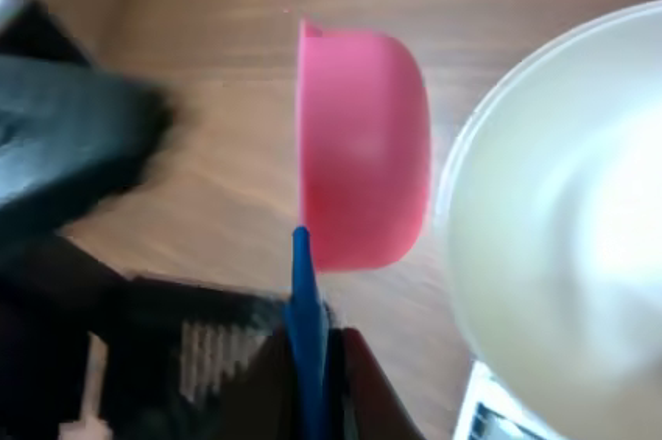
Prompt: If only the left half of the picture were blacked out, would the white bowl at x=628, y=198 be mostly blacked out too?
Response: no

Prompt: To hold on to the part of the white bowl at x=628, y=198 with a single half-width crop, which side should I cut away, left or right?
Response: left

